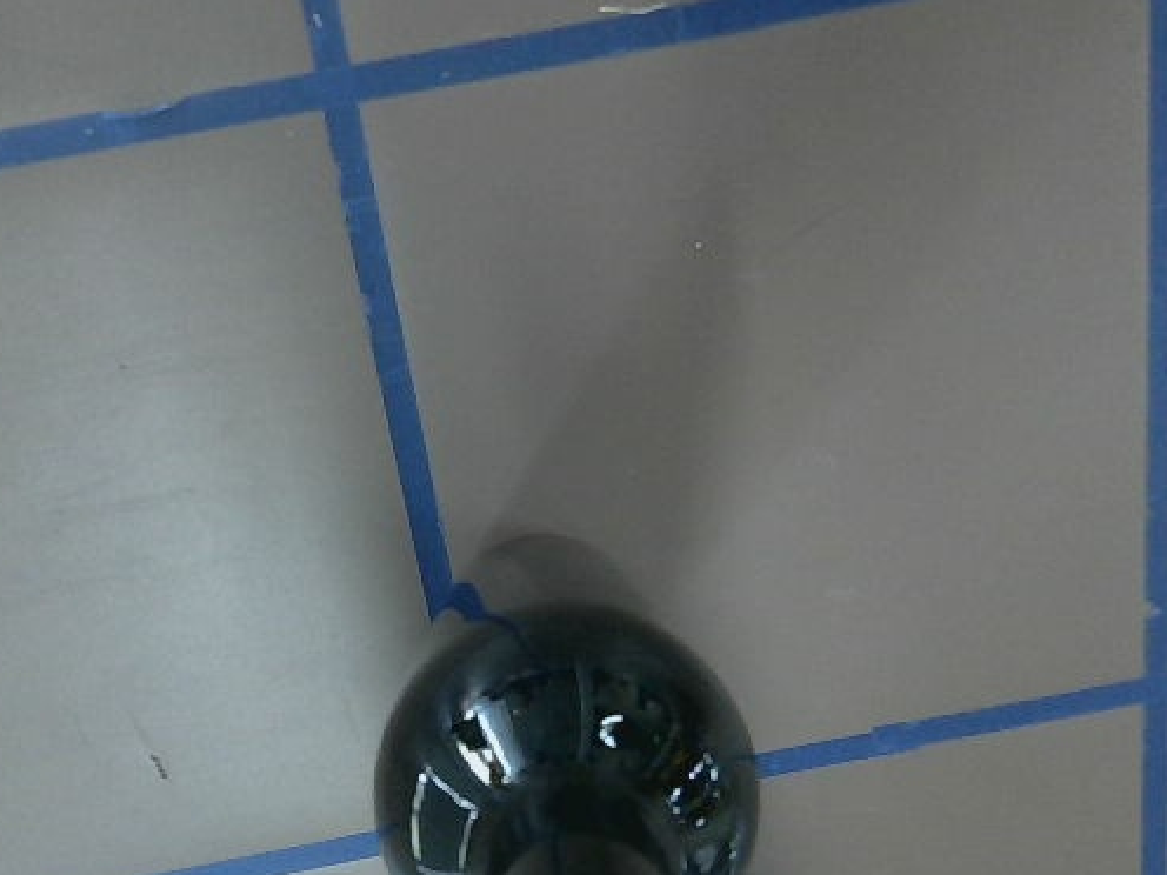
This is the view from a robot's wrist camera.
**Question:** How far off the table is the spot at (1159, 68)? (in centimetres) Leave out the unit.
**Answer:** 0.0

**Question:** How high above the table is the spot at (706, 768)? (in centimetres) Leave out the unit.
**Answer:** 16.0

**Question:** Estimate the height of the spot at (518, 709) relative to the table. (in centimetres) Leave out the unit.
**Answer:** 15.9

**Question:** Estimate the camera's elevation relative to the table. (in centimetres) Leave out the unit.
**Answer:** 33.5

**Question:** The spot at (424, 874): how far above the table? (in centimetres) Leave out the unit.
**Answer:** 16.4

